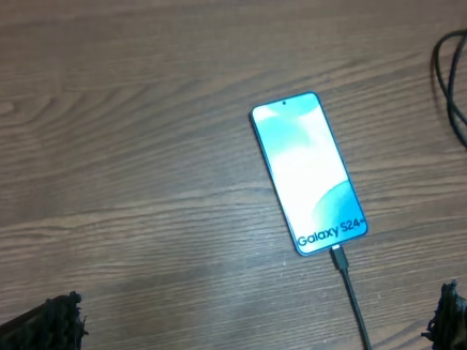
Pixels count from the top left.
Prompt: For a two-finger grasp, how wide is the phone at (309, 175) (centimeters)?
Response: 7 cm.

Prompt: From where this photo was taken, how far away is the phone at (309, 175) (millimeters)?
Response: 346 mm.

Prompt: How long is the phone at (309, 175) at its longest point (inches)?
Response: 6 in.

